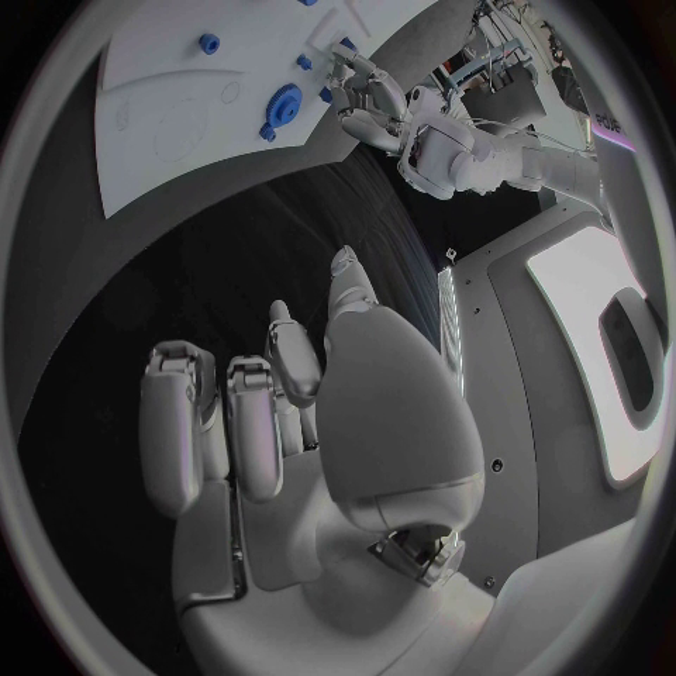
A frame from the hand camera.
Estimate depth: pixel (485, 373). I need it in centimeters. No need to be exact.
Roughly 140 centimeters from the viewpoint.

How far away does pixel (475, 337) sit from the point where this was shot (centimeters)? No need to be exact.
Maybe 173 centimeters.

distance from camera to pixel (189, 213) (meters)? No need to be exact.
About 0.22 meters from the camera.

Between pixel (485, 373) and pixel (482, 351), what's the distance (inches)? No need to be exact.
It comes to 10 inches.

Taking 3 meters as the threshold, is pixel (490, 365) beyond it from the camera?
Nope.

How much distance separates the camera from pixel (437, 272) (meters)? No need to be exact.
It's about 3.14 meters away.

